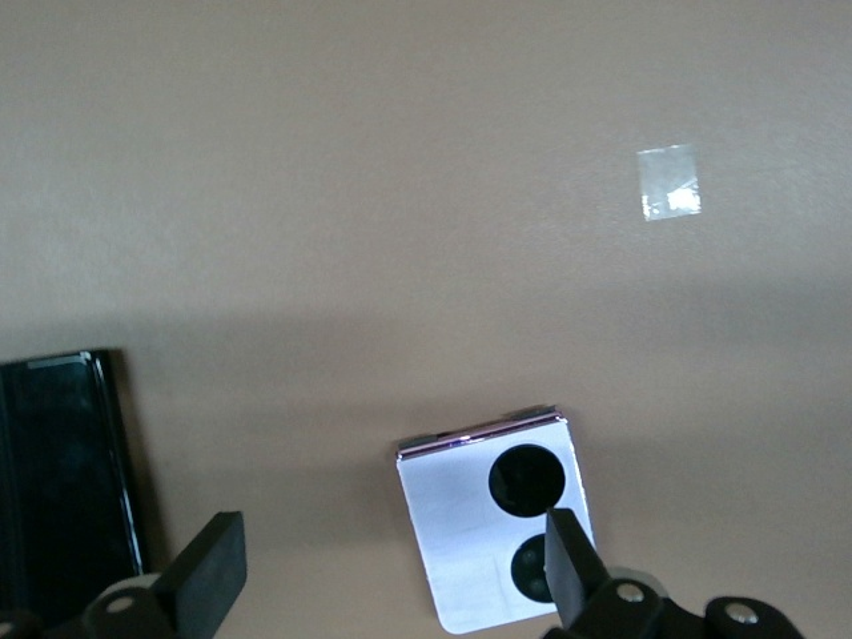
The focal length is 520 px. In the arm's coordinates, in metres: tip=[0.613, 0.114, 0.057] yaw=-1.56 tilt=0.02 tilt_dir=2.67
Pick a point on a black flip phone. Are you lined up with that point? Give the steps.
Black flip phone: at (72, 539)
Going straight down, the gripper lands at: (406, 461)
Gap right in the picture ≈ -0.145 m
Gap up in the picture ≈ -0.033 m
Picture right, in the arm's axes = (cos(yaw), sin(yaw)) = (cos(-1.56), sin(-1.56)) = (0.011, -1.000)
Picture up, in the arm's axes = (-sin(yaw), cos(yaw)) = (1.000, 0.011)
Move = gap right × picture right + gap up × picture up = -0.145 × (0.011, -1.000) + (-0.033) × (1.000, 0.011) = (-0.035, 0.145) m
Goal = tip + move = (0.613, 0.114) + (-0.035, 0.145) = (0.578, 0.259) m
Length of the move = √((-0.035)² + 0.145²) = 0.149 m
Lined up (within 0.02 m)? 0.149 ≥ 0.02, so no
